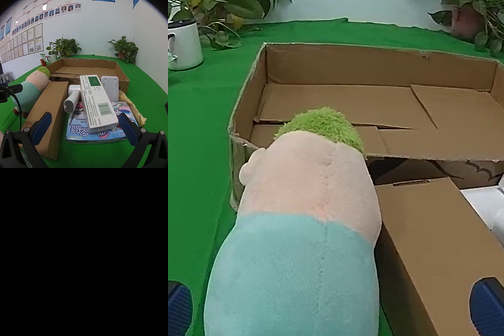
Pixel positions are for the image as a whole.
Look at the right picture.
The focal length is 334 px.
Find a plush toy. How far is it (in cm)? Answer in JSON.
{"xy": [299, 269], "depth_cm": 15.2}
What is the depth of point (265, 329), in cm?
13.2
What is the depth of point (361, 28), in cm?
107.7
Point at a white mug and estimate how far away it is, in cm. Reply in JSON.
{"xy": [184, 45], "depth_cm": 69.9}
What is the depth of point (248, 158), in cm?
27.9
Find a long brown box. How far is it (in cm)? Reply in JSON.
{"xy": [443, 275], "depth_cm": 19.9}
